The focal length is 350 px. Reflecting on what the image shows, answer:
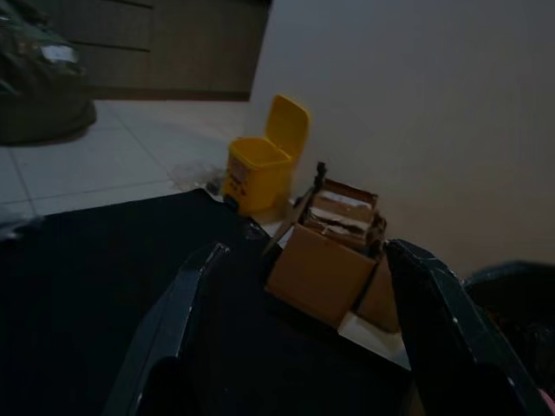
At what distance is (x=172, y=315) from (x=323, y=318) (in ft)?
3.049

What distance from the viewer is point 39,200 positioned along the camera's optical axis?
106.7cm

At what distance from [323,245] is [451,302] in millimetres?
874

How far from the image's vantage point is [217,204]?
1.301m

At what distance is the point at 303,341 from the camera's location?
0.919 meters

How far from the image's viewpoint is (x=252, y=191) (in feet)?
4.088

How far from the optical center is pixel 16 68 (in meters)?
1.105

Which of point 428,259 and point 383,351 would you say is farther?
point 383,351

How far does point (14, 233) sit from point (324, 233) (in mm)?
829

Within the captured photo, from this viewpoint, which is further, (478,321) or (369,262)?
(369,262)

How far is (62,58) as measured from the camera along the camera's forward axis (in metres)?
1.210

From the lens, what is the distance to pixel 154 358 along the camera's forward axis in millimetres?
62

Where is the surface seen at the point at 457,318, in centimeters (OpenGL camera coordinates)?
(3.6, -2.3, -7.2)

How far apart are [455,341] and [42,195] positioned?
1.279m

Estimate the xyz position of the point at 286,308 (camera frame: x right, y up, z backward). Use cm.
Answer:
(1.7, -28.5, -99.4)

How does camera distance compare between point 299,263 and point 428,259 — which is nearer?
point 428,259

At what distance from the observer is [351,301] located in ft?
3.071

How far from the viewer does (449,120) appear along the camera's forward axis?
3.061 feet

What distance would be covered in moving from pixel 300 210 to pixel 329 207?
0.082m

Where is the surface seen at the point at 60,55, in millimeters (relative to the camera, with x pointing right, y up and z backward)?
(-757, 522, -1206)

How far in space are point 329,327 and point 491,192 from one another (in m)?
0.548
